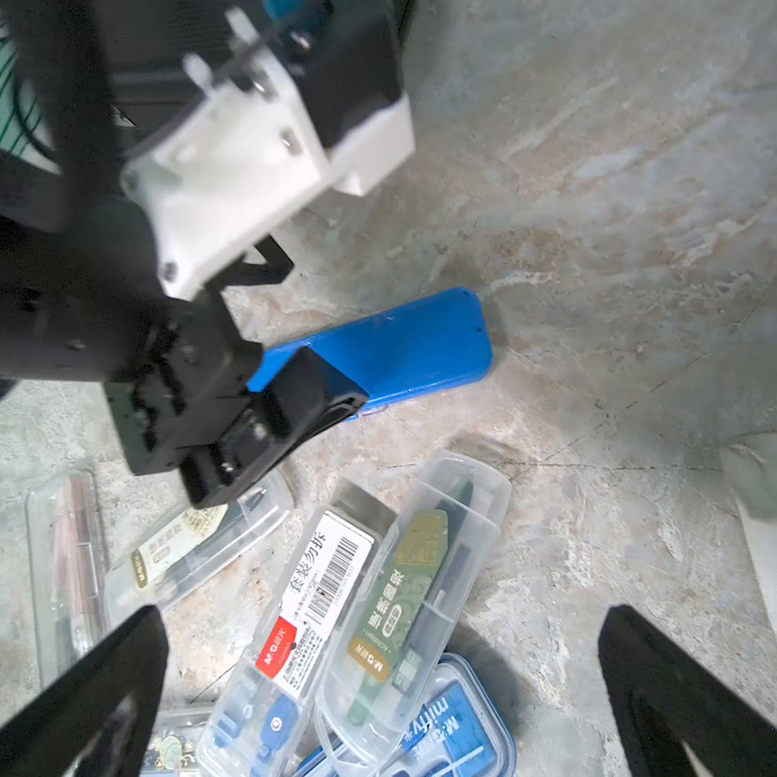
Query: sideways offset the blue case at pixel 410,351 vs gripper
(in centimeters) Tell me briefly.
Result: Best guess: 2 cm to the right.
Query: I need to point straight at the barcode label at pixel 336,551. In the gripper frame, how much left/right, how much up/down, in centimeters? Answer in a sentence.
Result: The gripper should go 2 cm to the left and 9 cm down.
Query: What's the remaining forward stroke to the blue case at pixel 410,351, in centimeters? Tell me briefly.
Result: Something like 17 cm.
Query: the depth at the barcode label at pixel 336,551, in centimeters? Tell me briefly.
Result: The depth is 23 cm.
